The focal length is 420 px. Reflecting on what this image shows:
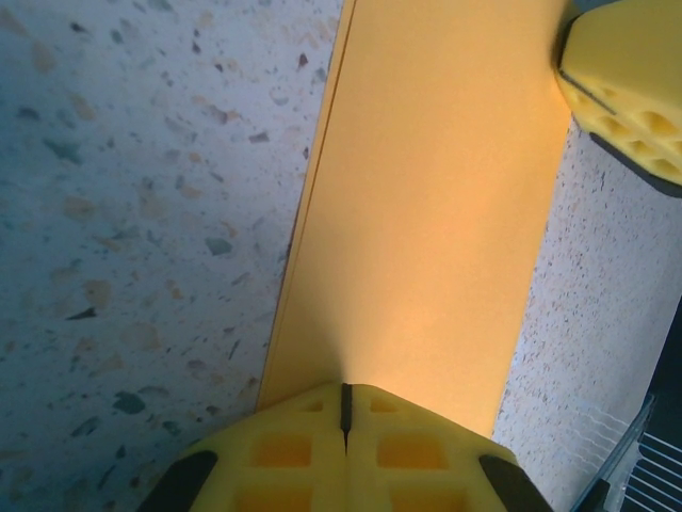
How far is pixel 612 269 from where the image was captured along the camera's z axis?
0.23m

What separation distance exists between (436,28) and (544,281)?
0.11 meters

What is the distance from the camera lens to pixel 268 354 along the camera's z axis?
0.08 m

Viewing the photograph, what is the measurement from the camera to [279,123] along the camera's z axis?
0.213ft

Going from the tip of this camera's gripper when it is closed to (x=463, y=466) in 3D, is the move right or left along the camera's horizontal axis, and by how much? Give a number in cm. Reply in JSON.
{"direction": "right", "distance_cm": 1.6}

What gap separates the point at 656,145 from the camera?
0.388 ft

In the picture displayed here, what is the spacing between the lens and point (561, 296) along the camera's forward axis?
0.18 metres

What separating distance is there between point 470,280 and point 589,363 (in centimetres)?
18.9

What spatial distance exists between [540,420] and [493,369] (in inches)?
3.58

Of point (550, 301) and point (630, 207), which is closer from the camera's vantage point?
point (550, 301)

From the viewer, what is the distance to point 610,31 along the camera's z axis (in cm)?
10.5

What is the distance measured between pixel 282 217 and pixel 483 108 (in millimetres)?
61

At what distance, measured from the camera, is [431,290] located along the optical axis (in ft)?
0.35

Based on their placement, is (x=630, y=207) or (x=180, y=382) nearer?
(x=180, y=382)

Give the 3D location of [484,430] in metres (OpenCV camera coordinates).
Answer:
(0.057, 0.069, 0.163)

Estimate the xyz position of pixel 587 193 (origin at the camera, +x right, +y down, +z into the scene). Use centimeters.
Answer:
(10.1, -2.5, 16.8)

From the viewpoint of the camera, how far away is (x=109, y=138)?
5.0 centimetres

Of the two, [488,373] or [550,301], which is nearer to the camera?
[488,373]

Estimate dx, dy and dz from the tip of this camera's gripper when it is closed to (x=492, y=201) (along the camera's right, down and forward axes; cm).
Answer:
(4.1, -4.9, 2.3)

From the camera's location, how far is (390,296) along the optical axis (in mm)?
96

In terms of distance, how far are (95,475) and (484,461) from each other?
0.188 ft

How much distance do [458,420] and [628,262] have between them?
17.8cm

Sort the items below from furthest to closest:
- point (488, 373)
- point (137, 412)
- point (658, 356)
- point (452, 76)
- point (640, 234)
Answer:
point (658, 356), point (640, 234), point (488, 373), point (452, 76), point (137, 412)

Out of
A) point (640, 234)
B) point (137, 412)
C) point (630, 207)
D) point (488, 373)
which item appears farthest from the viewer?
point (640, 234)

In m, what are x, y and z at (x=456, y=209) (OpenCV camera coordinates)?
(0.029, -0.012, 0.105)

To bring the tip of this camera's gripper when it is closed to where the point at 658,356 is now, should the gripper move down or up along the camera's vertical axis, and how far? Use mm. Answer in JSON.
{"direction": "down", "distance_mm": 84}

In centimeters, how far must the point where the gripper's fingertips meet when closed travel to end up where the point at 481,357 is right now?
6.7
